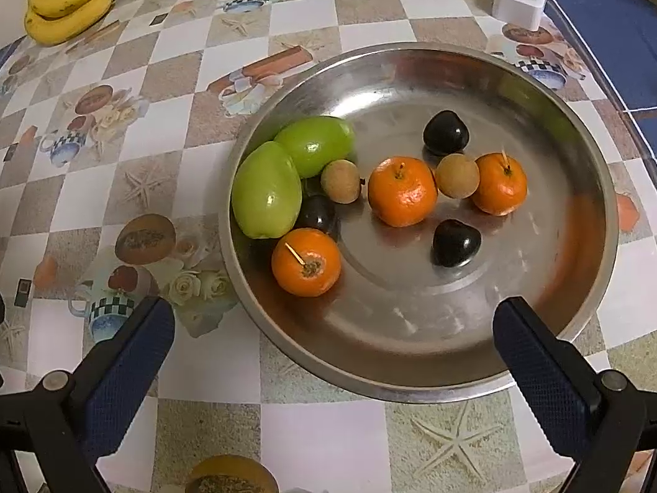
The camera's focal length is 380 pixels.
Report the depth value at the steel bowl. Answer in cm. Answer in JSON.

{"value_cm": 19.5}

Which is closer to where the photo was taken from, the white block or the green mango at (265, 199)? Answer in JSON.

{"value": "green mango"}

What's your best estimate of how long the green mango at (265, 199) is? Answer in cm. Answer in JSON.

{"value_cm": 5.4}

Width across the green mango at (265, 199), please. Answer in cm. Answer in JSON.

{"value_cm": 3.8}

